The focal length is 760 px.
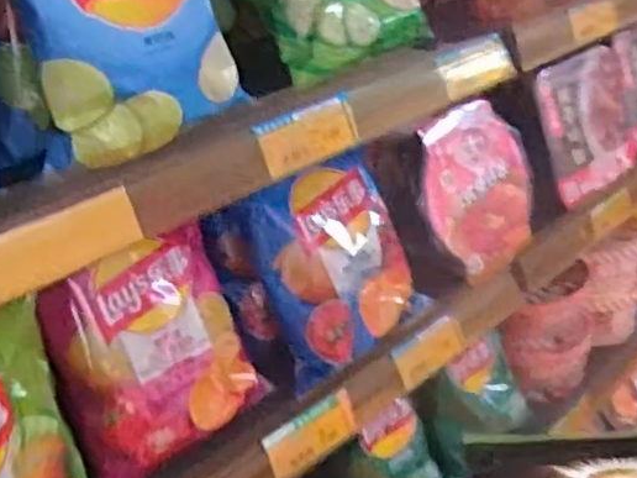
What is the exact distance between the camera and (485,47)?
2.166ft

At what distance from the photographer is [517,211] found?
0.800 m

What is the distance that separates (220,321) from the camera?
623mm

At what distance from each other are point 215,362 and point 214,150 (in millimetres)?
178

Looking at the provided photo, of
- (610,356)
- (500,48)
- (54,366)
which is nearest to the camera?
(54,366)

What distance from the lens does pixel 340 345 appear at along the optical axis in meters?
0.659

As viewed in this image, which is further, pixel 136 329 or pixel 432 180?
pixel 432 180

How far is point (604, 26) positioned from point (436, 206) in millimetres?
262

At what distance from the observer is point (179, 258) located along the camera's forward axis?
609 mm

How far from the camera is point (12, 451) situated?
47.8 cm

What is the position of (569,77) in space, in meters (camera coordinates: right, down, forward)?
(0.289, -0.186, 0.847)

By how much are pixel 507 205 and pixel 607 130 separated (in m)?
0.217

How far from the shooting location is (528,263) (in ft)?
2.837

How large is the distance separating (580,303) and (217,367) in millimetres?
532

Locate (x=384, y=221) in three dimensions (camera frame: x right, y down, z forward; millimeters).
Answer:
(60, -16, 683)

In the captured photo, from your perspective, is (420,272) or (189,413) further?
(420,272)

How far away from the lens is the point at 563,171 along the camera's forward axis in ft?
2.799

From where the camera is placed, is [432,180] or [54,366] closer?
[54,366]

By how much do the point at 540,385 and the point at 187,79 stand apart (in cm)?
65.8

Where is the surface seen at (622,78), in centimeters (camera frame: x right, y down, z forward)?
(38.9, -20.6, 93.5)

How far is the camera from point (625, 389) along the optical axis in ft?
3.587

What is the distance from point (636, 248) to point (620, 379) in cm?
20.6

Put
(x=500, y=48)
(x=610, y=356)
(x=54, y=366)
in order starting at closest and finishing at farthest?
(x=54, y=366)
(x=500, y=48)
(x=610, y=356)
